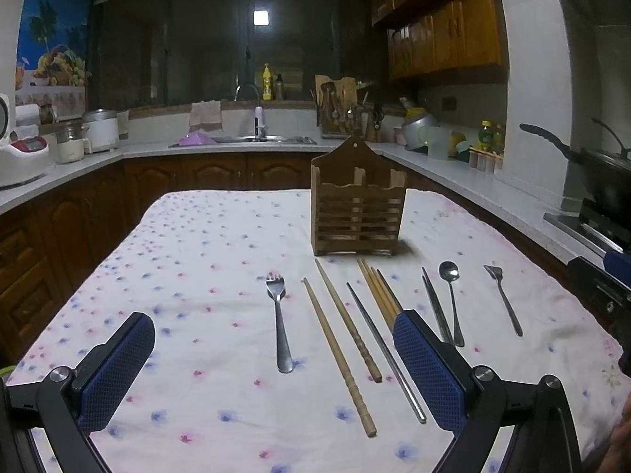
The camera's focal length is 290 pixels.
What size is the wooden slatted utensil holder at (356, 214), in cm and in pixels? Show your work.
Physical size ≈ 19.6 cm
Edge pixels: (358, 136), (360, 254)
Size in pixels = sqrt((360 - 358)^2 + (254 - 136)^2) = 118 px
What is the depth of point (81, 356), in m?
0.23
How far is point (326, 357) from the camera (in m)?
0.26
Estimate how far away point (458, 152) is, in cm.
124.6
